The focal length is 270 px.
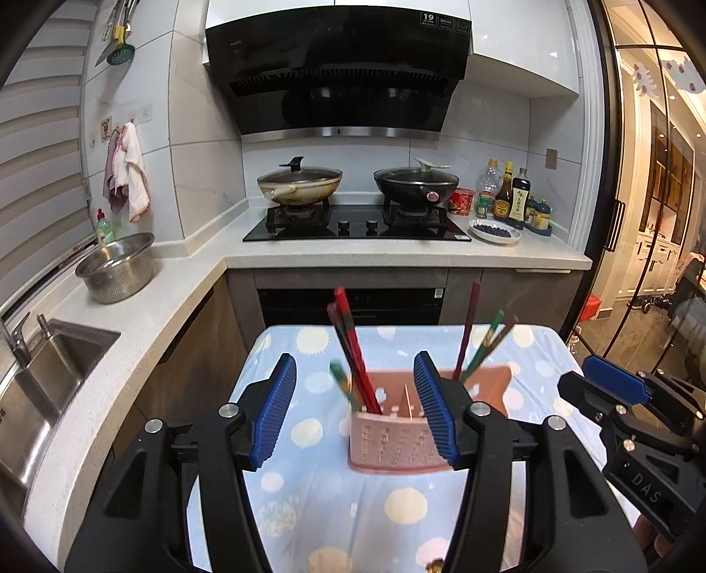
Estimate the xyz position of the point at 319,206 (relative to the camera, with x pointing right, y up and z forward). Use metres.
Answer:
(-0.136, 0.316, 1.044)

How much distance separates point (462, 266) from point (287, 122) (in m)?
0.90

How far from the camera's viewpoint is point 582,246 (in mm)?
799

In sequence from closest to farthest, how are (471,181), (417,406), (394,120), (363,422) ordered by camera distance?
1. (363,422)
2. (417,406)
3. (394,120)
4. (471,181)

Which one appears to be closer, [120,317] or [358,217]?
[120,317]

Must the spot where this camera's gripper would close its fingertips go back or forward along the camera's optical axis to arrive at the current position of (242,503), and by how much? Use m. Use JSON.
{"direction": "back", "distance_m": 0.086}

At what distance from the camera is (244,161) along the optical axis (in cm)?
112.8

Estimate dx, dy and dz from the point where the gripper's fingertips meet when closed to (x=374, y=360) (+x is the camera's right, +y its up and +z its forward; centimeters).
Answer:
(3.8, -9.9, 34.0)

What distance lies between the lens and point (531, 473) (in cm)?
5.1

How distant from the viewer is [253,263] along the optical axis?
2.461 feet

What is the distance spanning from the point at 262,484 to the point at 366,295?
0.63m

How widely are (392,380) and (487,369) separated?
0.11m

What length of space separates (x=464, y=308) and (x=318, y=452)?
704 millimetres

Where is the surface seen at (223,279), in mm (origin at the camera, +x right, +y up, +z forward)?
(-393, 20, 753)

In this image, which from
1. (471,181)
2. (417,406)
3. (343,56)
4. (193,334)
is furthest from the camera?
(471,181)

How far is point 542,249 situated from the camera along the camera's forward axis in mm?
816

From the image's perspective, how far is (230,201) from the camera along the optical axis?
104.7cm

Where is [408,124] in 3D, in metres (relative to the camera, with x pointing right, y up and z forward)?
(0.234, 0.688, 0.995)

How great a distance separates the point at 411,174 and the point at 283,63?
599 millimetres

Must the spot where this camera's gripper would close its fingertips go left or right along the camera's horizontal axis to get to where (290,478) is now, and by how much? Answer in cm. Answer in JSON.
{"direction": "left", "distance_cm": 8.1}

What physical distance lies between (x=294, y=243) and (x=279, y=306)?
0.679 feet

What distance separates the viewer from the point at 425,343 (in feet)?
1.63

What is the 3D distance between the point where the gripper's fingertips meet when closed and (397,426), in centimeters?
14.1

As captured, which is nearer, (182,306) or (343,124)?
(182,306)

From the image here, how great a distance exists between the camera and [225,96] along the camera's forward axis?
80.6 centimetres

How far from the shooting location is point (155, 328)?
17.30 inches
